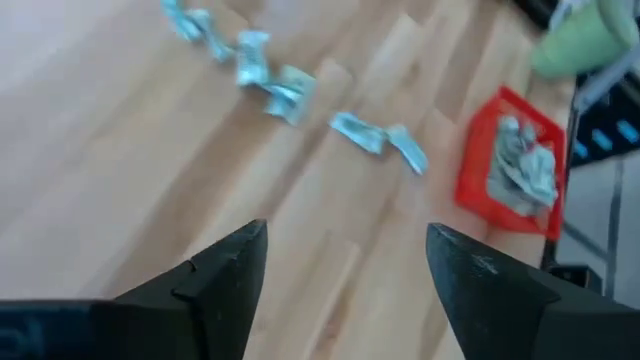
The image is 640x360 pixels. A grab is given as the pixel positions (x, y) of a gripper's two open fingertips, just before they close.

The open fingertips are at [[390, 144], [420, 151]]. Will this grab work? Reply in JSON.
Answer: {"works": false, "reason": "slips"}

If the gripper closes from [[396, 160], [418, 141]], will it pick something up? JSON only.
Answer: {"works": true}

